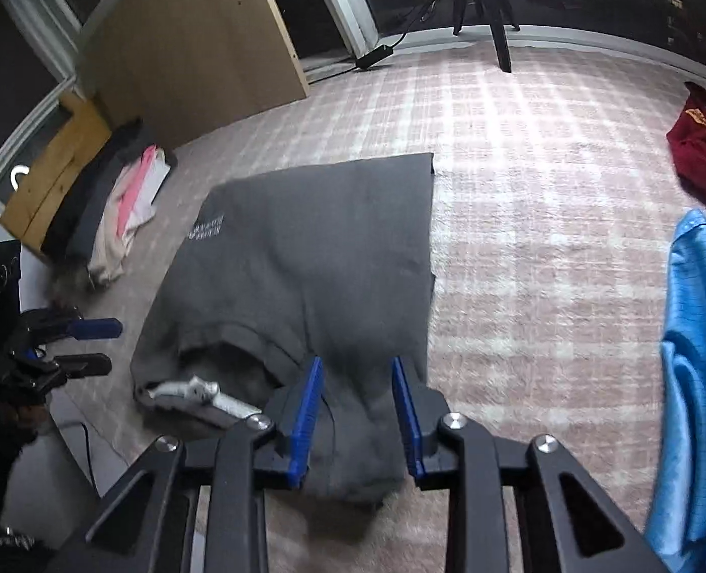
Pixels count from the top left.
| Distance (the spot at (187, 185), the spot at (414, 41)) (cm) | 46 |
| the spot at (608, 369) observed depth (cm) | 12 |
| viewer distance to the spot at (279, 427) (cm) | 7 |
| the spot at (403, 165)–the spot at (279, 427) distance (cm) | 22 |
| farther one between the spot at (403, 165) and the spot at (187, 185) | spot at (187, 185) |
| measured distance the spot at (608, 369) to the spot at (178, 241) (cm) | 42 |
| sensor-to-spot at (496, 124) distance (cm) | 25 |
